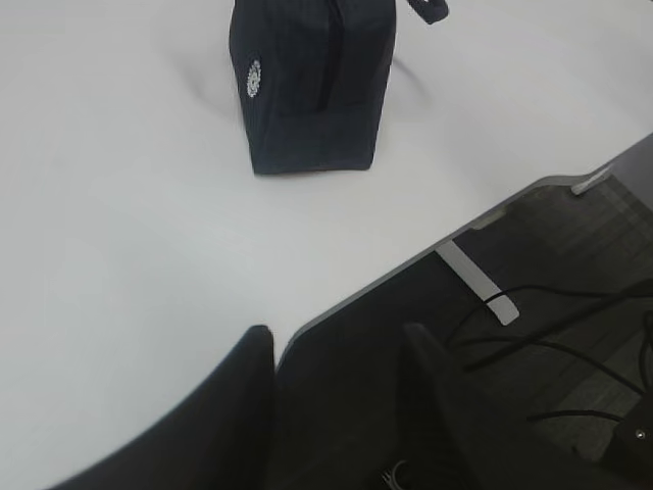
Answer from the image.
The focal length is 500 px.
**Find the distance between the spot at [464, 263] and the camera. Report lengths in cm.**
127.3 cm.

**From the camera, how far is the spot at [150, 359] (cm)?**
37.5 cm.

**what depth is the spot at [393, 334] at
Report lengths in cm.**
115.2 cm.

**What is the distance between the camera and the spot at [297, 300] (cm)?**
40.9 cm.

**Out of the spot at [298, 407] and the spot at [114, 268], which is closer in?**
The spot at [114, 268].

